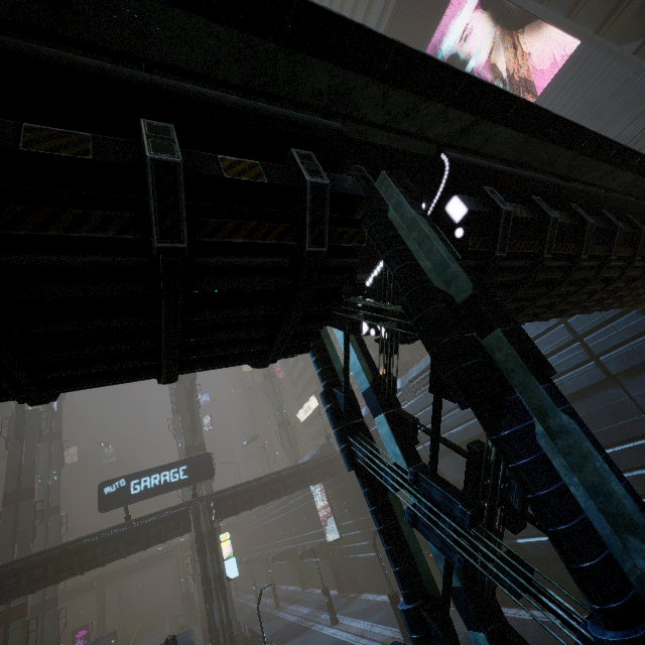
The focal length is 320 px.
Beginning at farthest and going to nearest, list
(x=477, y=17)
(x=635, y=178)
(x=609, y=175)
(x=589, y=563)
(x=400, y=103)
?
(x=477, y=17), (x=635, y=178), (x=609, y=175), (x=400, y=103), (x=589, y=563)

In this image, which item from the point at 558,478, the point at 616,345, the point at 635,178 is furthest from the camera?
the point at 616,345

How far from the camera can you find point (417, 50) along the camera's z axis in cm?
372

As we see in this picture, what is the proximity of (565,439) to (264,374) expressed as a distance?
2257 inches

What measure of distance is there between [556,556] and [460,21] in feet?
205

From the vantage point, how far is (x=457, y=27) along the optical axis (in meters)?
46.3

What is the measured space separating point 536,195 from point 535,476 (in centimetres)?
526

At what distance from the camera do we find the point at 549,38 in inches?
1543

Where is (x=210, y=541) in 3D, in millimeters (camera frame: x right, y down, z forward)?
(-9604, 18734, 27562)

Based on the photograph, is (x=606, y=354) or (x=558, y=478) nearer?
(x=558, y=478)

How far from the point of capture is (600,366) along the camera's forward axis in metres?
13.2

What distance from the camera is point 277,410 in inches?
2172

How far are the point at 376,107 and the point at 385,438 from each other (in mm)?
4981

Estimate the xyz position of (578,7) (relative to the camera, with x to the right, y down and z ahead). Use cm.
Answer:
(1929, -2368, 2425)

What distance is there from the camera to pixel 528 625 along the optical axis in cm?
1549

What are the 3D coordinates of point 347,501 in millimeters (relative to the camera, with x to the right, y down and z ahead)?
(2440, 17681, 31875)

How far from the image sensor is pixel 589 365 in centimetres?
1347

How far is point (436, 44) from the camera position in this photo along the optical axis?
1948 inches

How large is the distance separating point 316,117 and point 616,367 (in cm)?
1515

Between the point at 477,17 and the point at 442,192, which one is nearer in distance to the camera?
the point at 442,192

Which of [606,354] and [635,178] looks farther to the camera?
[606,354]

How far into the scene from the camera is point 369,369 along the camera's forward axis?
236 inches

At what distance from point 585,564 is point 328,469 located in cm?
3213
